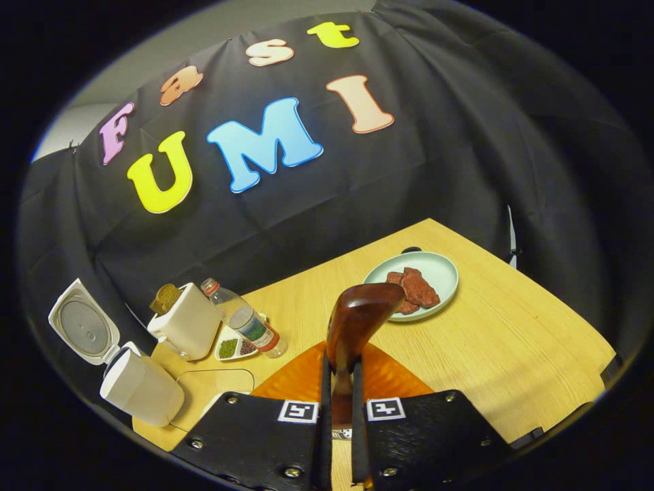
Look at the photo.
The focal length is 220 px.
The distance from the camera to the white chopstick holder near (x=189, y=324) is 0.469 m.
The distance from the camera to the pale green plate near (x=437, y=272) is 0.426 m.
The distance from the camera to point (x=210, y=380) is 0.376 m.
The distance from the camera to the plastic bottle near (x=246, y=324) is 0.354 m.
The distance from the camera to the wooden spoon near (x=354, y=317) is 0.085 m.
